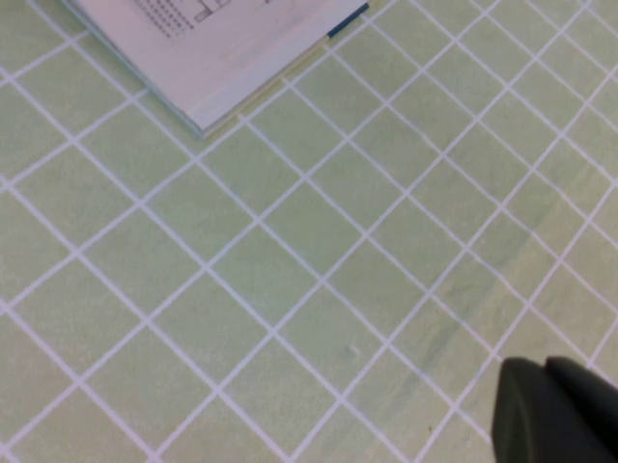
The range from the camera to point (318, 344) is 30.5cm.
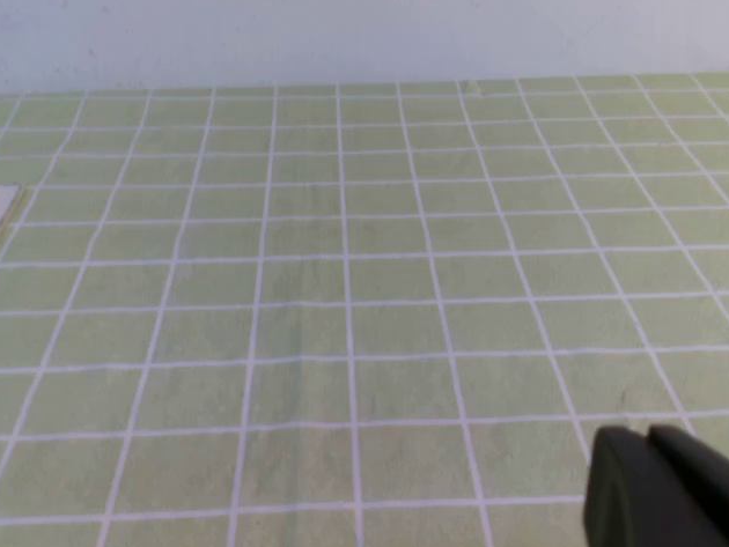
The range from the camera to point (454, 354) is 34.2cm.
